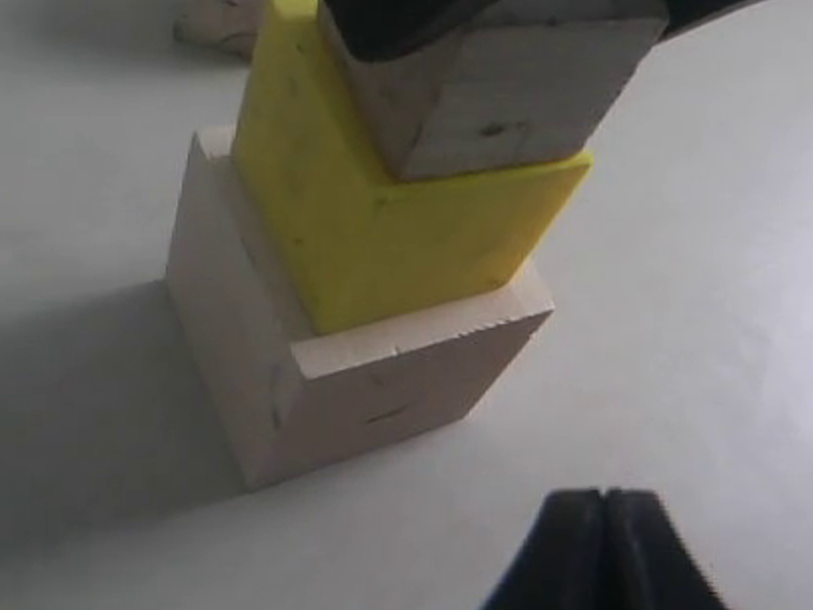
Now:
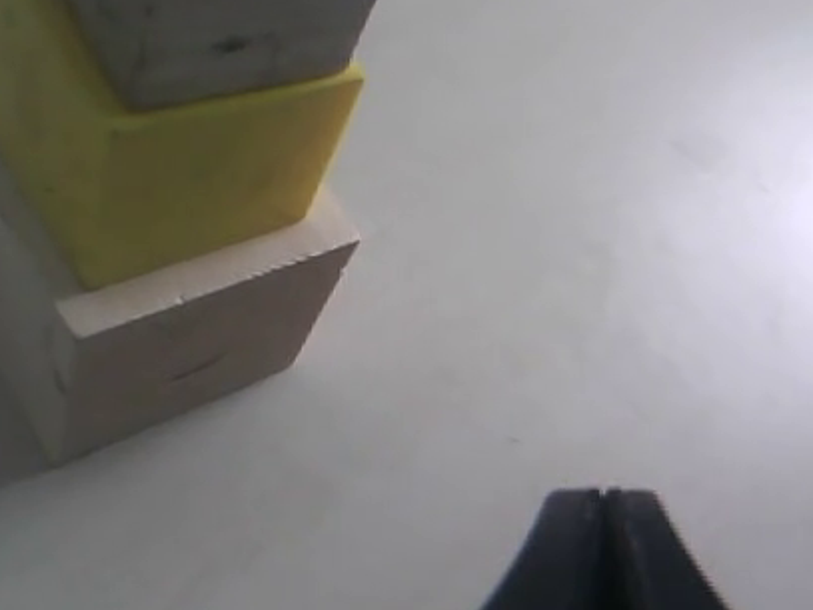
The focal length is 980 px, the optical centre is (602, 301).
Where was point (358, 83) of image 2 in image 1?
[585, 167]
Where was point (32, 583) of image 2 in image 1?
[221, 600]
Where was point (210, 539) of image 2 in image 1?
[379, 578]
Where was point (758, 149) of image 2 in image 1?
out of view
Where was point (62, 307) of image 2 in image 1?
[296, 349]
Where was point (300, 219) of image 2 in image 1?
[503, 285]
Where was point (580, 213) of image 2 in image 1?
[740, 294]
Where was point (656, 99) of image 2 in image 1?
out of view
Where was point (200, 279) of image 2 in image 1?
[413, 333]
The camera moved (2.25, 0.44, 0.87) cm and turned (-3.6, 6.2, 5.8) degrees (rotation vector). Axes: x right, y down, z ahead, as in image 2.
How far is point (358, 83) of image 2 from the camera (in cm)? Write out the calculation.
Same point in image 1: (585, 167)
Lens distortion: small
Without the rotation = (585, 167) rotated by (3.6, -6.2, -5.8) degrees = (461, 110)
Parallax in x = 461 - 358 = 103 px
Pixels from centre = 461 - 602 = -141 px
Depth = (focal length * move right - pixels from centre * move ahead) / parallax = (980 * 2.25 - (-141) * 0.87) / 103 = (2205 - (-122.67)) / 103 = 2327.67 / 103 = 22.6 cm
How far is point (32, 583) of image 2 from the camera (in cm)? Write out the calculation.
Same point in image 1: (221, 600)
Lens distortion: too large to triangulate
Estimated depth: about 27.2 cm
